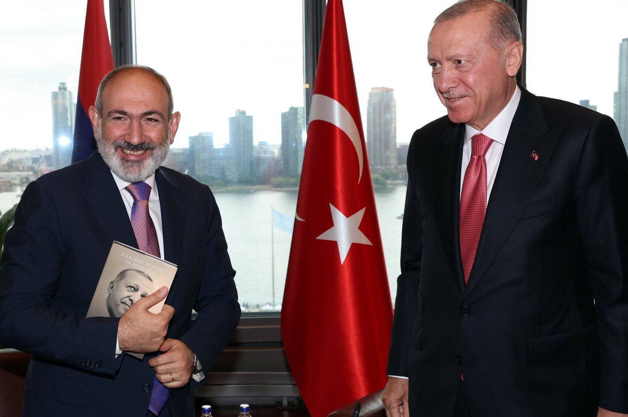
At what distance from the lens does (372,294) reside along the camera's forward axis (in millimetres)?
3252

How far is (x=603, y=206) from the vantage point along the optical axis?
58.6 inches

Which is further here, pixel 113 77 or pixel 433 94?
pixel 433 94

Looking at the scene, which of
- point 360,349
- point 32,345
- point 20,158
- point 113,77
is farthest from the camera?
point 20,158

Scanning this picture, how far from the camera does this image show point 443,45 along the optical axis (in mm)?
1605

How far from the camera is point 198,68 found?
435cm

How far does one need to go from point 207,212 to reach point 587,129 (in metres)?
1.10

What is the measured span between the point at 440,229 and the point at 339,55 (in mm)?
1901

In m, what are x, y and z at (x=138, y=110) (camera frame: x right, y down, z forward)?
(-0.51, -0.28, 1.72)

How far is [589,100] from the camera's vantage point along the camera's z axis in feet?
14.5

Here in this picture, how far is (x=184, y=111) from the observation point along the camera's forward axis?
437 centimetres

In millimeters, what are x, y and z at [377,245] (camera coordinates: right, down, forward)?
(351, 201, 3310)

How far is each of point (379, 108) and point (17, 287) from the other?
130 inches

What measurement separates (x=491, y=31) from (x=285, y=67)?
293cm

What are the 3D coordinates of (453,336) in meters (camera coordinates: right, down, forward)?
(0.38, 0.34, 1.63)

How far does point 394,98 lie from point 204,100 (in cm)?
139

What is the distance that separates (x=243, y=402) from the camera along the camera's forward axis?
432cm

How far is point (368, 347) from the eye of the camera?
3178mm

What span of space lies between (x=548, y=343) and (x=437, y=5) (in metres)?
3.40

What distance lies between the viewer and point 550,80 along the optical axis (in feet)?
14.5

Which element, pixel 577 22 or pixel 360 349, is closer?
pixel 360 349

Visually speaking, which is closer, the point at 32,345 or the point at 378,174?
the point at 32,345

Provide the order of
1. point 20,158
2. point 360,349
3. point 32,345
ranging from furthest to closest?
point 20,158 → point 360,349 → point 32,345
